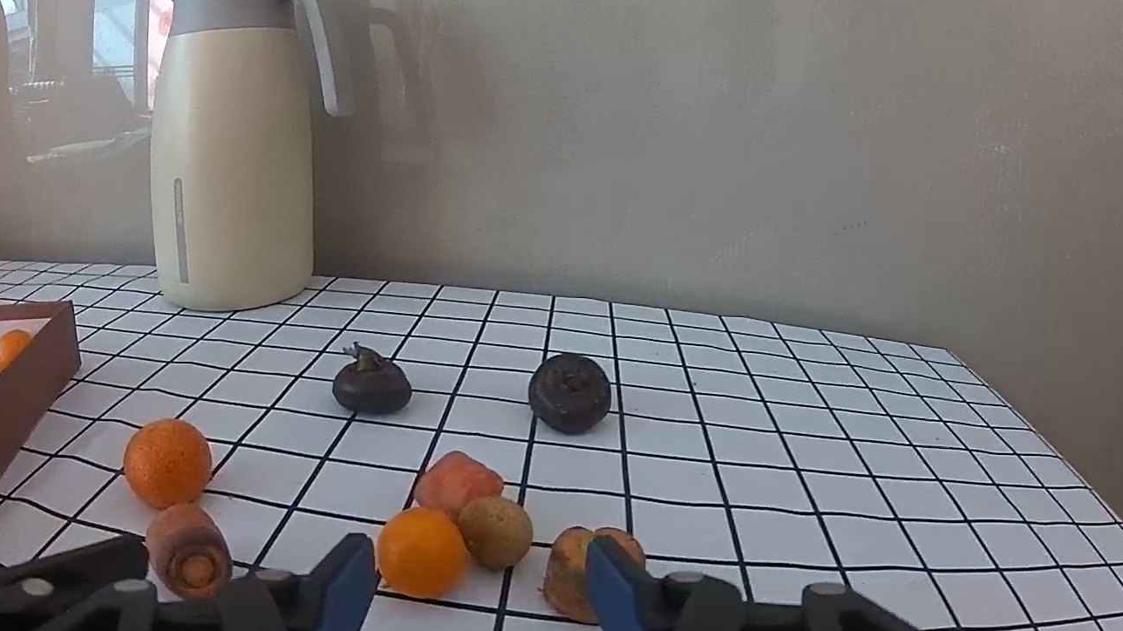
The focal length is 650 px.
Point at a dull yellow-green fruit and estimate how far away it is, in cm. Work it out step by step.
Location: (497, 528)
Edge pixels: (484, 497), (512, 566)
Size in the image = √((512 − 484)² + (566 − 497)²) = 74 px
True size ≈ 2.8 cm
Depth = focal length × true size ÷ size in the image = 650 × 2.8 ÷ 74 = 24.6 cm
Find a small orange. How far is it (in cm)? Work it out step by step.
Location: (419, 552)
Edge pixels: (421, 507), (421, 597)
Size in the image = 597 − 507 = 90 px
True size ≈ 3.2 cm
Depth = focal length × true size ÷ size in the image = 650 × 3.2 ÷ 90 = 23.1 cm
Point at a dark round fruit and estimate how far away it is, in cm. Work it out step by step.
Location: (569, 390)
Edge pixels: (542, 364), (598, 421)
Size in the image = √((598 − 542)² + (421 − 364)²) = 80 px
True size ≈ 4.2 cm
Depth = focal length × true size ÷ size in the image = 650 × 4.2 ÷ 80 = 34.1 cm
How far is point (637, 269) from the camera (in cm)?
54.9
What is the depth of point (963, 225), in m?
0.473
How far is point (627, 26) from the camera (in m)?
0.464
